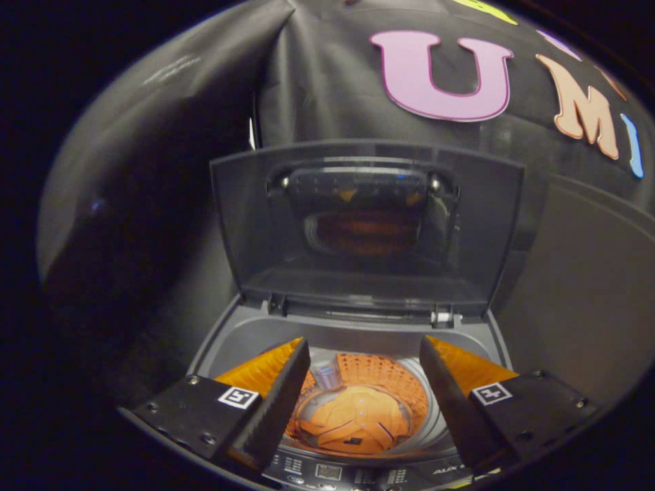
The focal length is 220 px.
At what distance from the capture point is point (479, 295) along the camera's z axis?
0.228 m

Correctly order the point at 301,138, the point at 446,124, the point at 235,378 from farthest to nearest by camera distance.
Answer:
the point at 301,138 > the point at 446,124 > the point at 235,378

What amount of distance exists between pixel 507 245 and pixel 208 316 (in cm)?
47.1

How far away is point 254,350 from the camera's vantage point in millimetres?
269

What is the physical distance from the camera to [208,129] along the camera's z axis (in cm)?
29.0

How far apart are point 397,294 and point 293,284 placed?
0.133 m

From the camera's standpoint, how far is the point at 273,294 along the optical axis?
29.1 centimetres

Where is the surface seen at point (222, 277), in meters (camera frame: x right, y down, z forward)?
(-0.195, 0.062, 0.373)

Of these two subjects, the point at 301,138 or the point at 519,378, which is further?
the point at 301,138

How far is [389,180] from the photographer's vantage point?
0.191 m

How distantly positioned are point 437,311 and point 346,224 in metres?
0.165

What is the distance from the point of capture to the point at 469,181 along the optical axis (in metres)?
0.178

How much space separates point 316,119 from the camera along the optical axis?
0.410m

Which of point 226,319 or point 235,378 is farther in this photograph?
point 226,319

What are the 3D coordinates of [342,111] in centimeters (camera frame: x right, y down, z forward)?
(1.5, -32.5, 39.3)

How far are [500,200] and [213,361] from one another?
38.6 cm

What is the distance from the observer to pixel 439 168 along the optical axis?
18.0 centimetres

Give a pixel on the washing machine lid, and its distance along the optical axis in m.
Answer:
(367, 228), 0.231 m

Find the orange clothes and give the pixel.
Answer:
(354, 422)
